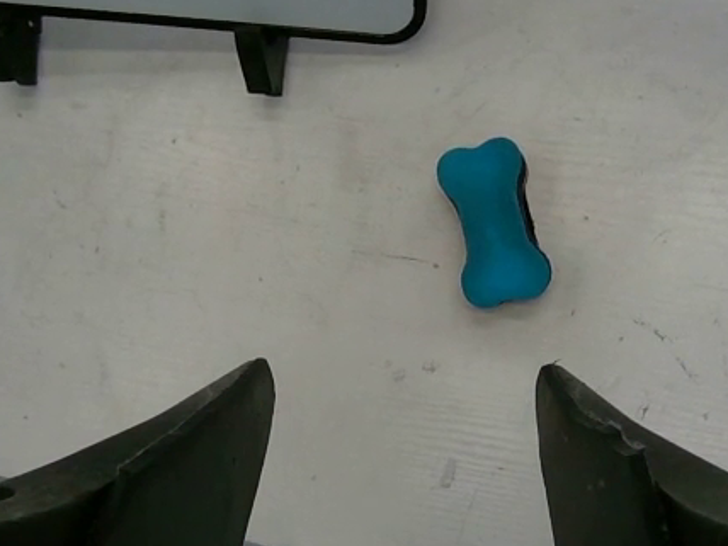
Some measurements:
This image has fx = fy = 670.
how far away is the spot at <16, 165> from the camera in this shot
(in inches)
15.4 in
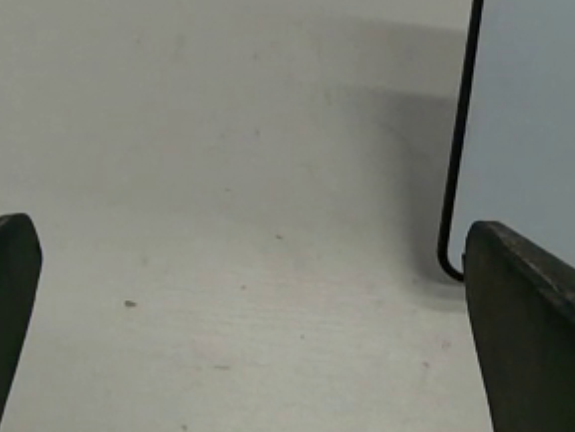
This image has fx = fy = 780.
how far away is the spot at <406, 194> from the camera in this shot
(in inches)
21.8 in
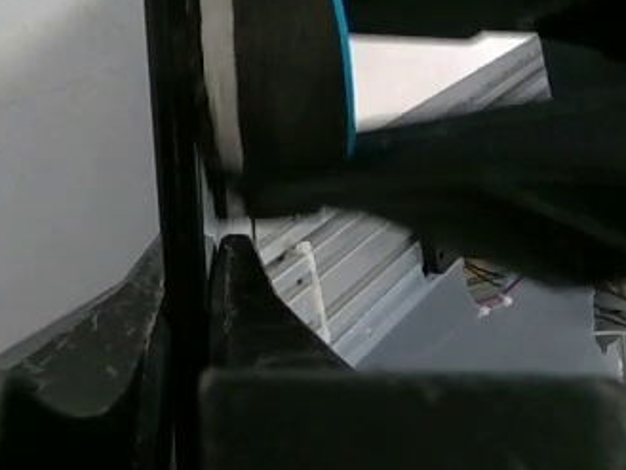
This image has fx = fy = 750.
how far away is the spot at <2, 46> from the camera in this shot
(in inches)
11.0 in
